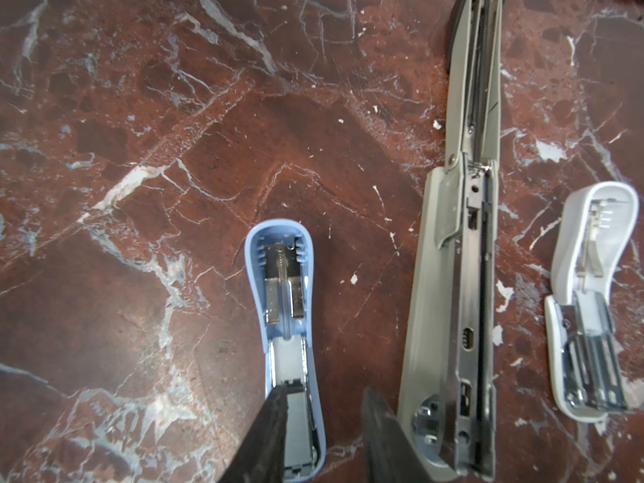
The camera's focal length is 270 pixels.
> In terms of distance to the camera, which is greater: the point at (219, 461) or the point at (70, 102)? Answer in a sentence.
Of the point at (219, 461) and the point at (70, 102), the one sitting further away is the point at (70, 102).
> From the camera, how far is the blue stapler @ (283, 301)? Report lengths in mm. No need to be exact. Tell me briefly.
The blue stapler @ (283, 301) is at a depth of 129 millimeters.
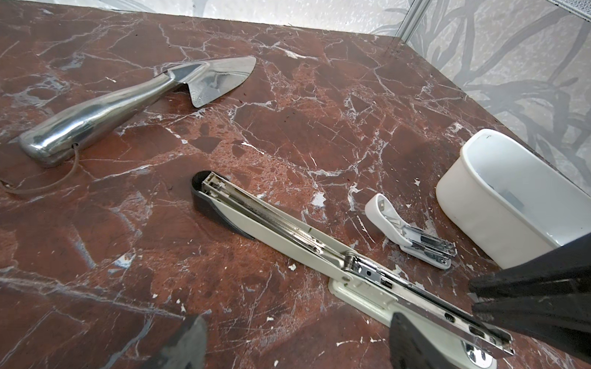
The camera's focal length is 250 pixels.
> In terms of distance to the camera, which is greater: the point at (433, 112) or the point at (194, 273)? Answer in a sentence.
Of the point at (433, 112) and the point at (194, 273), the one sitting further away is the point at (433, 112).
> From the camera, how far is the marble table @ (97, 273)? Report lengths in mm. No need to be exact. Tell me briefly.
The marble table @ (97, 273) is at a depth of 167 millimeters.
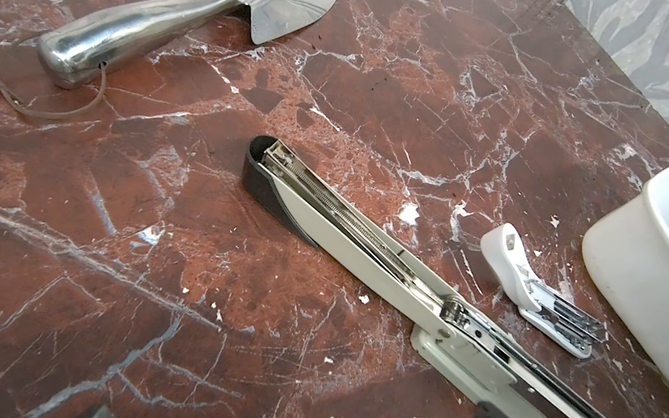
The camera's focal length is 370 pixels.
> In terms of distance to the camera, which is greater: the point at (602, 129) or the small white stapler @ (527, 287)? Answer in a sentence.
Of the point at (602, 129) and the small white stapler @ (527, 287), the one sitting further away is the point at (602, 129).
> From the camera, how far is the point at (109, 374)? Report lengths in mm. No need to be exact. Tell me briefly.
The point at (109, 374) is at a depth of 142 millimeters.
